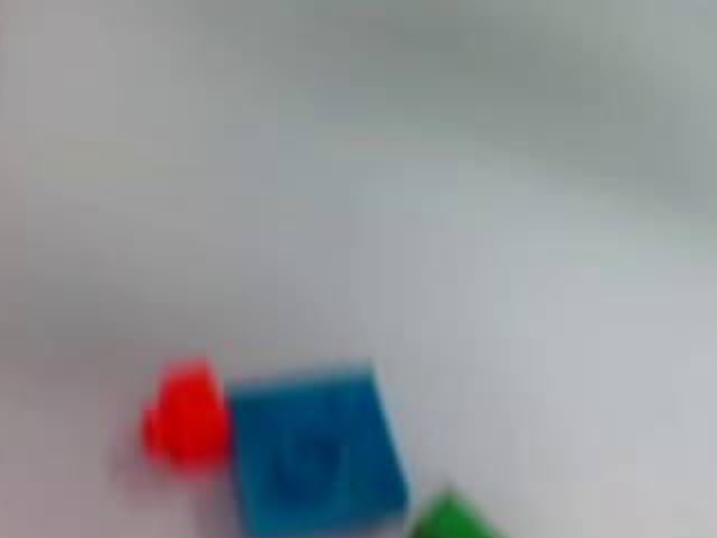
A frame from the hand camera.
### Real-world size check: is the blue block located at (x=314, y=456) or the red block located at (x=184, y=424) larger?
blue block

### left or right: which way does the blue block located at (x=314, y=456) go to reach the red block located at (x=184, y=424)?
left

